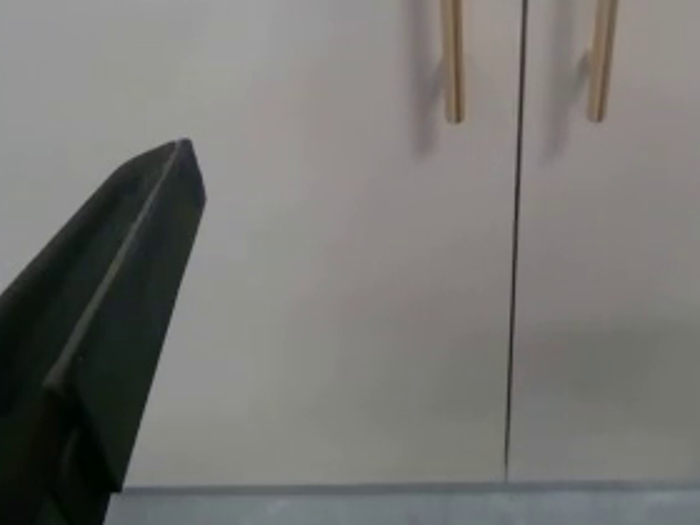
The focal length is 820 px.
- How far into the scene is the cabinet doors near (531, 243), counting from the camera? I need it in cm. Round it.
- about 61 cm
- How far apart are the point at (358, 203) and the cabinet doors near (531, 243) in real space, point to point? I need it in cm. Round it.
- about 14 cm
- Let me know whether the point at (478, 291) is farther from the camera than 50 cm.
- yes
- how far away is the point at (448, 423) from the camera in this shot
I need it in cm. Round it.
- about 81 cm
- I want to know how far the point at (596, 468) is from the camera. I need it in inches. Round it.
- about 34 in
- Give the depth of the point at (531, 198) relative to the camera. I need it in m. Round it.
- about 0.58 m
